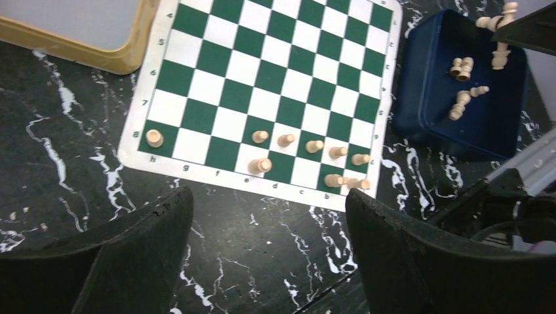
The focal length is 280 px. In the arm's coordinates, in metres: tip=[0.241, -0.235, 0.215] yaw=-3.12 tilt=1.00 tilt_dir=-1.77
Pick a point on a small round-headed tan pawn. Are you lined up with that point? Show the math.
Small round-headed tan pawn: at (155, 139)
Where the gripper would land if it went straight down: (216, 188)
Offset right in the picture ≈ -0.067 m
Offset up in the picture ≈ 0.051 m
Picture right, in the arm's axes = (cos(yaw), sin(yaw)) = (cos(-3.12), sin(-3.12)) = (-1.000, -0.022)
Picture up, in the arm's axes = (-sin(yaw), cos(yaw)) = (0.022, -1.000)
Move = offset right × picture right + offset up × picture up = -0.067 × (-1.000, -0.022) + 0.051 × (0.022, -1.000) = (0.068, -0.050) m
Goal = tip + move = (0.241, -0.235) + (0.068, -0.050) = (0.309, -0.285) m
Length of the move = √(0.068² + (-0.050)²) = 0.084 m
Lined up (within 0.02 m)? 0.084 ≥ 0.02, so no
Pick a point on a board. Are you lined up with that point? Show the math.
Board: at (277, 67)
Where the gripper would land if it went straight down: (216, 188)
Offset right in the picture ≈ 0.074 m
Offset up in the picture ≈ 0.156 m
Picture right, in the arm's axes = (cos(yaw), sin(yaw)) = (cos(-3.12), sin(-3.12)) = (-1.000, -0.022)
Picture up, in the arm's axes = (-sin(yaw), cos(yaw)) = (0.022, -1.000)
Move = offset right × picture right + offset up × picture up = 0.074 × (-1.000, -0.022) + 0.156 × (0.022, -1.000) = (-0.071, -0.158) m
Goal = tip + move = (0.241, -0.235) + (-0.071, -0.158) = (0.170, -0.393) m
Length of the move = √((-0.071)² + (-0.158)²) = 0.173 m
Lined up (within 0.02 m)? 0.173 ≥ 0.02, so no
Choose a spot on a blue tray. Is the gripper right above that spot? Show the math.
Blue tray: at (419, 124)
Where the gripper would land if it went straight down: (216, 188)
Offset right in the picture ≈ 0.259 m
Offset up in the picture ≈ 0.083 m
Picture right, in the arm's axes = (cos(yaw), sin(yaw)) = (cos(-3.12), sin(-3.12)) = (-1.000, -0.022)
Picture up, in the arm's axes = (-sin(yaw), cos(yaw)) = (0.022, -1.000)
Move = offset right × picture right + offset up × picture up = 0.259 × (-1.000, -0.022) + 0.083 × (0.022, -1.000) = (-0.257, -0.089) m
Goal = tip + move = (0.241, -0.235) + (-0.257, -0.089) = (-0.016, -0.324) m
Length of the move = √((-0.257)² + (-0.089)²) = 0.272 m
Lined up (within 0.02 m)? 0.272 ≥ 0.02, so no
